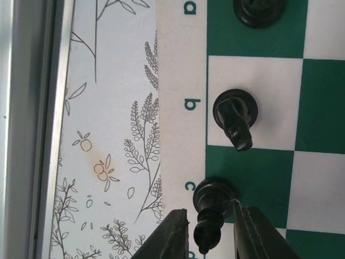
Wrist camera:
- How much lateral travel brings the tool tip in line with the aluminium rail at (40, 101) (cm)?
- To be in line with the aluminium rail at (40, 101), the fingertips should slide 8.4 centimeters left.
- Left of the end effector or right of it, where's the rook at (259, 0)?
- The rook at (259, 0) is positioned to the gripper's right.
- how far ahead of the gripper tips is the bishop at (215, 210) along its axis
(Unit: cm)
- Looking down the gripper's axis, the fingertips are behind the bishop at (215, 210) by 0.9 centimeters.
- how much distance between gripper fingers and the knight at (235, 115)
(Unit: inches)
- From the fingertips, the distance to the knight at (235, 115) comes to 1.6 inches.
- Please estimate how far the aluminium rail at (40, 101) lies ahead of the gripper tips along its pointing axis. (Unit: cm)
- Counting only the direction the gripper points, the aluminium rail at (40, 101) is ahead of the jaw tips by 4.5 centimeters.
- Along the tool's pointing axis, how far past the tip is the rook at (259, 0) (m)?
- The approach depth from the fingertips to the rook at (259, 0) is about 0.014 meters.
